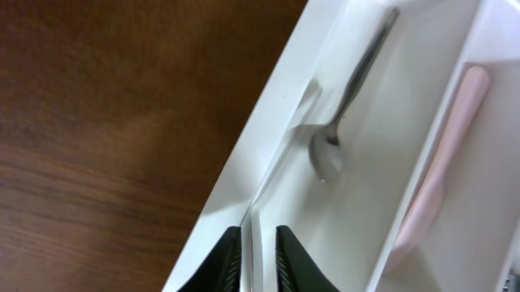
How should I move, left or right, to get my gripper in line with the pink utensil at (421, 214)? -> right
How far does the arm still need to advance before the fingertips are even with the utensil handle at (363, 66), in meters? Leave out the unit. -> 0.119
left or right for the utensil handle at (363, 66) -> right
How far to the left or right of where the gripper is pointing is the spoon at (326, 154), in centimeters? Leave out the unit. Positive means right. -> 4.3
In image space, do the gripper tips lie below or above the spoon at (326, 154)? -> below
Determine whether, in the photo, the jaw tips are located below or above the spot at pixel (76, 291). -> above
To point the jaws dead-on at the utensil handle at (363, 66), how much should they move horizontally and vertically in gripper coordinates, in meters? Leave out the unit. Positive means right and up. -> 0.072, 0.042
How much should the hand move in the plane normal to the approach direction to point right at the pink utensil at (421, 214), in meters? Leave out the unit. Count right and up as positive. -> 0.118, -0.057
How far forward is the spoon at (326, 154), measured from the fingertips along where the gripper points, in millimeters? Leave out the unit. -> 83
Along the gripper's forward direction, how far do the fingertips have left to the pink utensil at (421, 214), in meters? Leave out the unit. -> 0.080
